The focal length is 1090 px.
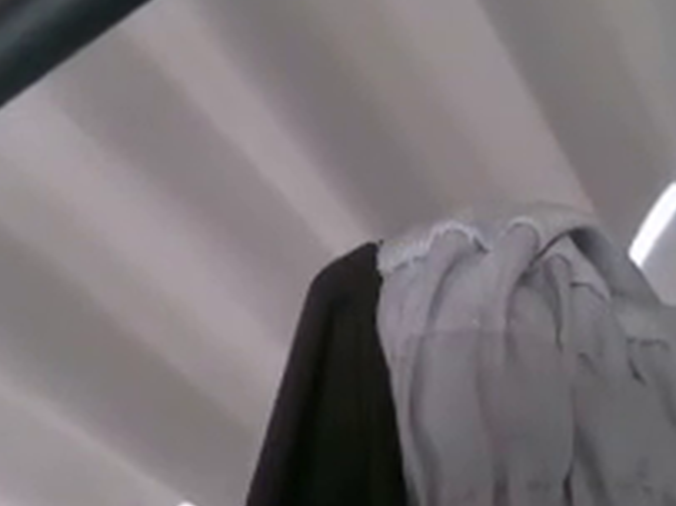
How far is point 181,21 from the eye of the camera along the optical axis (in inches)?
39.53

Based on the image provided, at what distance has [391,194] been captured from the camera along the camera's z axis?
4.083 feet

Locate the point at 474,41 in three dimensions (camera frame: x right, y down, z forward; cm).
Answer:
(14.4, -22.1, 115.5)

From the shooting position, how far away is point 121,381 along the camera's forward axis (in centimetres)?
133.0

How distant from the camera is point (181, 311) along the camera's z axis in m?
1.302

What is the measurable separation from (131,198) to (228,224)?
0.123m

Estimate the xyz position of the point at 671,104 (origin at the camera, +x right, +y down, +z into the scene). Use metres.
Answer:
(0.401, -0.177, 1.324)

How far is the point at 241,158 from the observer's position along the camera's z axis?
117.6 cm

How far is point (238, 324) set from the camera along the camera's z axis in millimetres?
1347

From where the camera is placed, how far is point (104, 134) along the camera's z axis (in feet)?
3.572

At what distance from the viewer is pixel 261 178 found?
3.939 feet

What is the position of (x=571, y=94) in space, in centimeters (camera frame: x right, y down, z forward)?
(26.6, -17.9, 125.4)

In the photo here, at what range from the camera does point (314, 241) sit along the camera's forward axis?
1.284 meters
